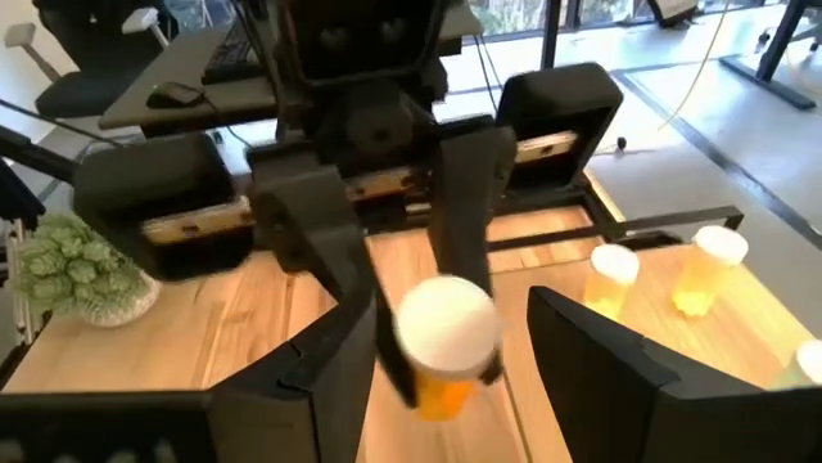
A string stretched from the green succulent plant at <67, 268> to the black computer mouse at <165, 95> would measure 516 millimeters.
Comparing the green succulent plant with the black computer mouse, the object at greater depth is the black computer mouse.
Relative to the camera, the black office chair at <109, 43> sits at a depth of 2099 millimeters.
